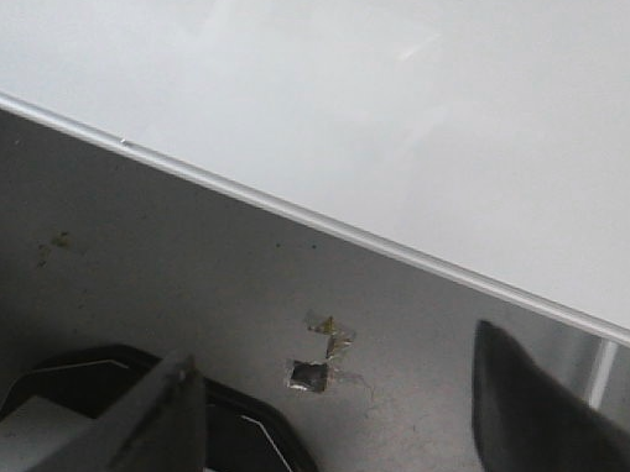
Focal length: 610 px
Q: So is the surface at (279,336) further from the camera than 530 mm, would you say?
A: yes
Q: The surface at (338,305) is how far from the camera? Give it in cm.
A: 113.5 cm
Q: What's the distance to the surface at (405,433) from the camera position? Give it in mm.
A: 1097 mm
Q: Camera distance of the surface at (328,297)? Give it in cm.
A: 113.8 cm
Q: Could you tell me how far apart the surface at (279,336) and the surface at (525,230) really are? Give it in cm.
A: 78.8 cm
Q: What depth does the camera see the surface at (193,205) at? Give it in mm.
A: 1176 mm
